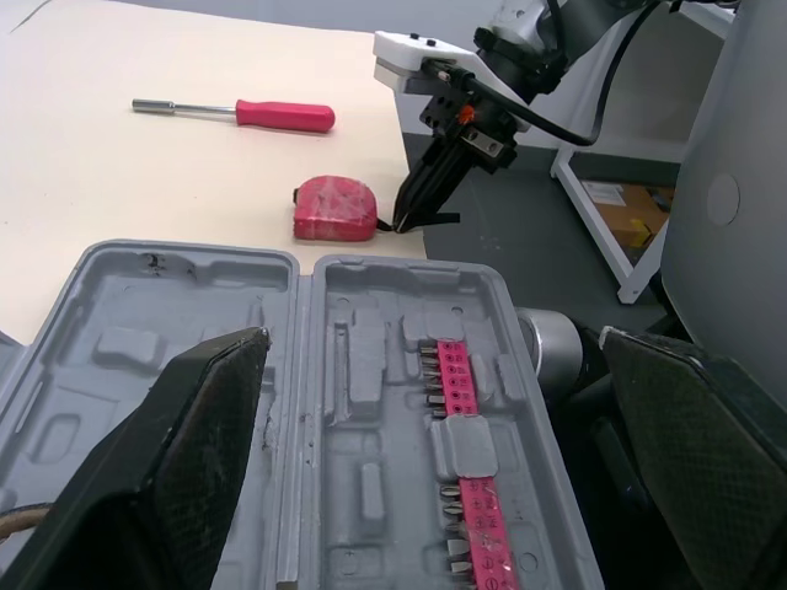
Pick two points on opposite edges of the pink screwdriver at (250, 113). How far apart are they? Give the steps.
Actual size ≈ 17.4 cm
Edge pixels: (132, 104), (335, 120)
Size in the image = sqrt((335 - 132)^2 + (120 - 104)^2) = 204 px
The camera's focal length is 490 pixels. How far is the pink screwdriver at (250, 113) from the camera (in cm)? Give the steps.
Distance from the camera = focal length * actual size / size in the image = 490 * 17.4 / 204 = 41.8 cm
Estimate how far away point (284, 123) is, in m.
0.429
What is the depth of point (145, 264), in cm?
27.9
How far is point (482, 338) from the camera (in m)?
0.279
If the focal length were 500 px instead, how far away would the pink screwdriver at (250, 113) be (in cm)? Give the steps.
Distance from the camera = focal length * actual size / size in the image = 500 * 17.4 / 204 = 42.6 cm
